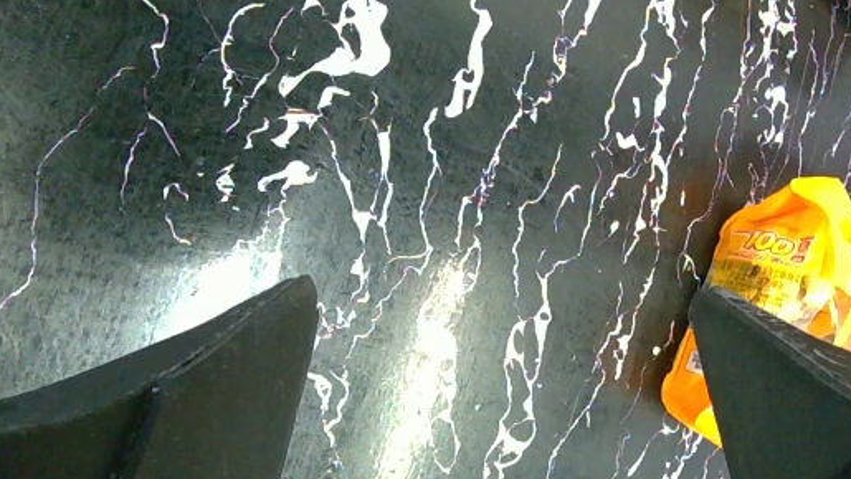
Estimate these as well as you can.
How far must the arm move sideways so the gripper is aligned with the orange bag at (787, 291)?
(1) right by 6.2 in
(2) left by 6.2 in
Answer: 1
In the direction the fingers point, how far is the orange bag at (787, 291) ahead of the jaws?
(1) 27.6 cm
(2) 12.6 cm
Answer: 2
